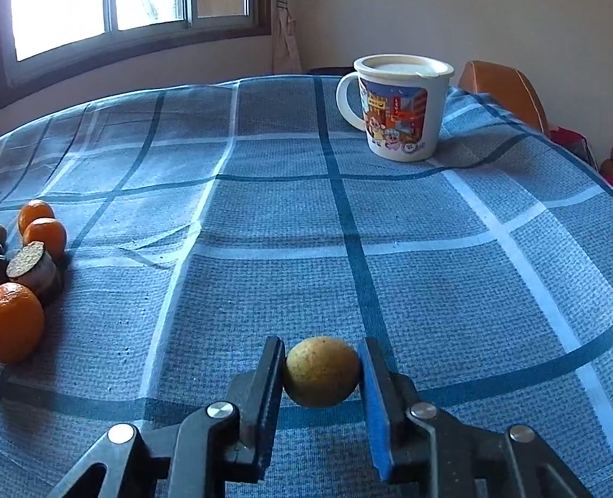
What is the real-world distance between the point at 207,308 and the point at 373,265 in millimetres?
96

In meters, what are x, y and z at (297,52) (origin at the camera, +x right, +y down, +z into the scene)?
(-0.075, -1.429, 2.108)

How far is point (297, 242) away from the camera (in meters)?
0.209

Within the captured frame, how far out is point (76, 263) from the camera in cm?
19.3

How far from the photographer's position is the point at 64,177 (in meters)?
0.300

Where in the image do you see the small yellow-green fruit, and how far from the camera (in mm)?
(322, 371), 100 mm

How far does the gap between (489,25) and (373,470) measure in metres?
2.395

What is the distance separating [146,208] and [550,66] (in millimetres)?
2401

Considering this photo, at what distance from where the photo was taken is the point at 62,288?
6.88 inches

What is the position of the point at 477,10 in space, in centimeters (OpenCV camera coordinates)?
(107.6, -155.9, 152.0)

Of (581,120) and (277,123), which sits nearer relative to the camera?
(277,123)

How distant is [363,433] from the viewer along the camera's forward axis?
11.3cm

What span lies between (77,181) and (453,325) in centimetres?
37.4

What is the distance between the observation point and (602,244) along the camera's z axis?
14.1 cm

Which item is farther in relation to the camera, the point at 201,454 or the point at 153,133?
the point at 153,133

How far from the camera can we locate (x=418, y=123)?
283mm

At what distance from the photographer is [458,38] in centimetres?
169.3
